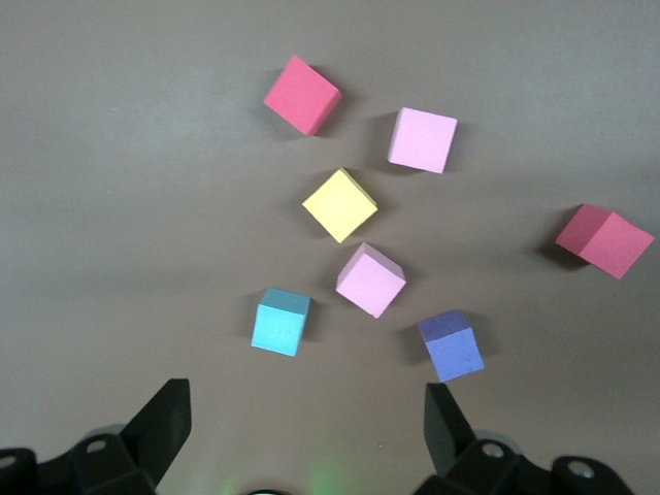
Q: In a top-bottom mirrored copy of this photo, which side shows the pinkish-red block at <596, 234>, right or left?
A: right
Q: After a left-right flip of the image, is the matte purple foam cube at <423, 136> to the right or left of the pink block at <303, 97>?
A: left
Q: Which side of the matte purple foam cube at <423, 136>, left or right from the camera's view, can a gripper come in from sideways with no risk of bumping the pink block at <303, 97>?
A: right
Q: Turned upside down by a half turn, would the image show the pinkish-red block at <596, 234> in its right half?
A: no
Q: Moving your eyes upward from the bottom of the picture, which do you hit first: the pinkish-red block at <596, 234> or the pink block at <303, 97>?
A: the pinkish-red block
